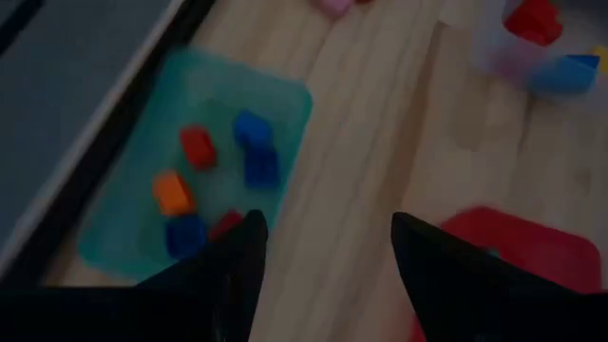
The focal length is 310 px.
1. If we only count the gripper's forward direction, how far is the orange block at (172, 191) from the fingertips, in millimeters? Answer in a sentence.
Moving straight along its axis, the tool tip reaches the level of the orange block at (172, 191) after 139 mm.
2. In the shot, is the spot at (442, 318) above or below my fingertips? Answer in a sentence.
The spot at (442, 318) appears below the fingertips in the shot.
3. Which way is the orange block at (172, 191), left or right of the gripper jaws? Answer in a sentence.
From the hand's current position, the orange block at (172, 191) is to the left.
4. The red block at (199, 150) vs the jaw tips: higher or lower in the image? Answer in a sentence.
The red block at (199, 150) is higher in the image.
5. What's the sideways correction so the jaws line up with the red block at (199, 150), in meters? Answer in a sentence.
Measured sideways from the fingers, the position of the red block at (199, 150) is 0.104 m to the left.
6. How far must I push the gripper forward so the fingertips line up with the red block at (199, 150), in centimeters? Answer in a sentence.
The axial distance from the jaws to the red block at (199, 150) is 16.2 cm.
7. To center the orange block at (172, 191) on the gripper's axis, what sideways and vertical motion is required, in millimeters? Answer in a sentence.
The in-plane displacement from the gripper axis to the orange block at (172, 191) amounts to 122 mm to the left and 46 mm down.
